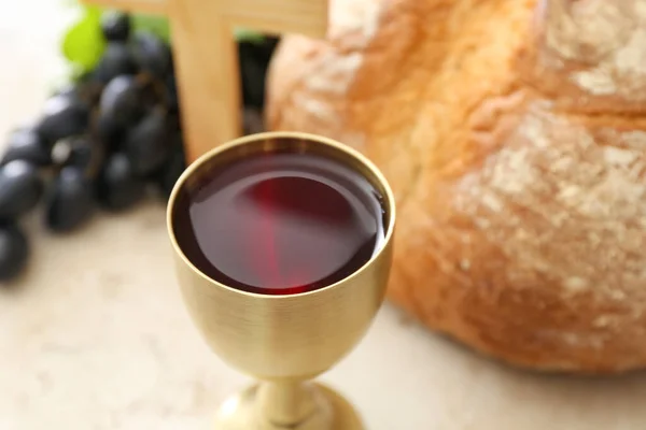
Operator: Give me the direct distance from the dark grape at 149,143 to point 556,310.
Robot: About 142 mm.
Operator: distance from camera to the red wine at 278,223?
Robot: About 331 mm.
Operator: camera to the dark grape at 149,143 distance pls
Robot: About 414 mm.
